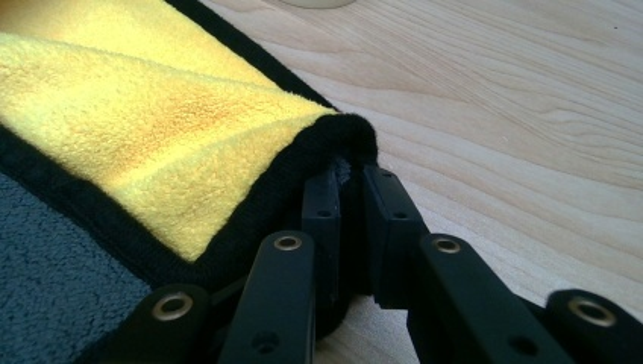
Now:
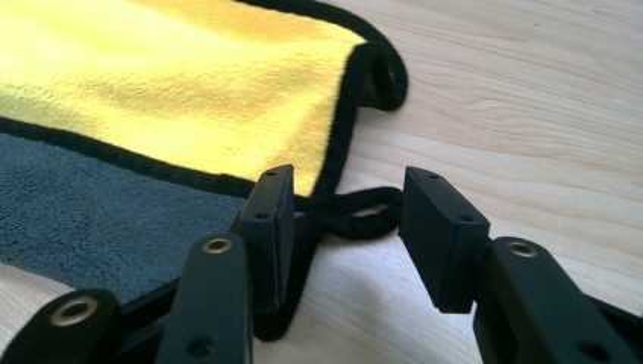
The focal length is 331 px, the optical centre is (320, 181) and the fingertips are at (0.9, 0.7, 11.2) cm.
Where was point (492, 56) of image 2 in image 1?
[566, 59]
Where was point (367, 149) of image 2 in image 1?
[422, 154]
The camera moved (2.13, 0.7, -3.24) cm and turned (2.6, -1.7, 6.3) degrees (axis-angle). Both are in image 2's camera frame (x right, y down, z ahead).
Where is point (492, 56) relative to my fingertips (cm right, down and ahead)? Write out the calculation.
Match in image 1: (566, 59)
Lens distortion: small
Without the rotation = (566, 59) rotated by (-2.6, 1.7, -6.3) degrees = (563, 47)
Parallax in x = 563 - 492 = 71 px
Pixels from centre = 563 - 320 = 243 px
Depth = (focal length · move right - pixels from centre · move ahead) / parallax = (331 · 2.13 - 243 · (-3.24)) / 71 = (705.03 - (-787.32)) / 71 = 1492.35 / 71 = 21.0 cm
Right of the camera = (x - centre x) · depth / focal length = (492 - 320) · 21.0 / 331 = 10.9 cm
Down from the camera = (y - centre y) · depth / focal length = (56 - 181) · 21.0 / 331 = -7.9 cm
Offset = (right, down, depth) - fingertips = (10.9, -7.9, 21.0) - (0.9, 0.7, 11.2) = (10.0, -8.6, 9.8) cm
Between the fingers? no
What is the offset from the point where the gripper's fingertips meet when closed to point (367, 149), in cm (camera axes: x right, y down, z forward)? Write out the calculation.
Match in image 1: (422, 154)
Lens distortion: small
Without the rotation = (422, 154) rotated by (-2.6, 1.7, -6.3) degrees = (430, 157)
Parallax in x = 430 - 367 = 63 px
Pixels from centre = 430 - 320 = 110 px
Depth = (focal length · move right - pixels from centre · move ahead) / parallax = (331 · 2.13 - 110 · (-3.24)) / 63 = (705.03 - (-356.4)) / 63 = 1061.43 / 63 = 16.8 cm
Right of the camera = (x - centre x) · depth / focal length = (367 - 320) · 16.8 / 331 = 2.4 cm
Down from the camera = (y - centre y) · depth / focal length = (149 - 181) · 16.8 / 331 = -1.6 cm
Offset = (right, down, depth) - fingertips = (2.4, -1.6, 16.8) - (0.9, 0.7, 11.2) = (1.5, -2.3, 5.6) cm
Between the fingers? no
